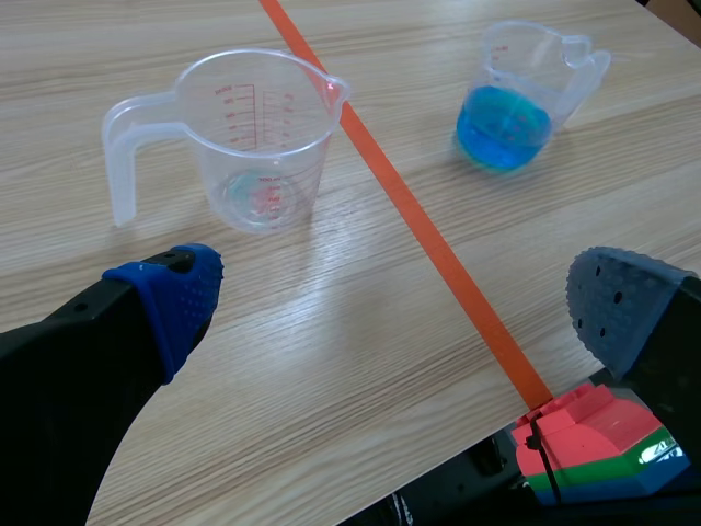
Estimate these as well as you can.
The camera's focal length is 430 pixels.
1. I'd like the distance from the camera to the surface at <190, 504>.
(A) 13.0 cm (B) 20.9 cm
B
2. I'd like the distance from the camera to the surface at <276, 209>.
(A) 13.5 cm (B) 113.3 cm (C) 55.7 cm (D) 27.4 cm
D
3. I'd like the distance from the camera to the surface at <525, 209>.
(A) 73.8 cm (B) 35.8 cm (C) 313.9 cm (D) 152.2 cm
B
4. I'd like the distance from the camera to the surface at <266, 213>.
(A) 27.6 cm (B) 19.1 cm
A
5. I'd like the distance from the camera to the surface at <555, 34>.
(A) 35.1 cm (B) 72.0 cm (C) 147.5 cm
A
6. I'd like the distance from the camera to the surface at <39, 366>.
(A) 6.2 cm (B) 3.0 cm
A
